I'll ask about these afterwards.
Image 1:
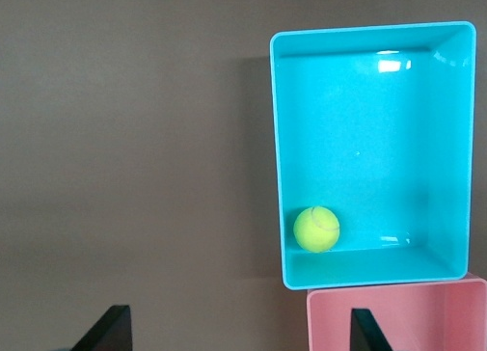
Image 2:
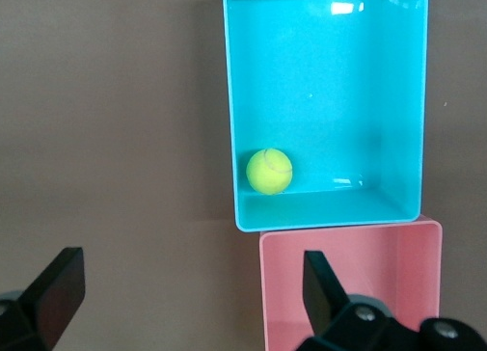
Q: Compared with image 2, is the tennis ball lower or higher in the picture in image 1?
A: Lower
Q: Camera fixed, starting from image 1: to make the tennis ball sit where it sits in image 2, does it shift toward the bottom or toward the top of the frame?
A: Toward the top
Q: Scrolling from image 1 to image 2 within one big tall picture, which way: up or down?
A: Down
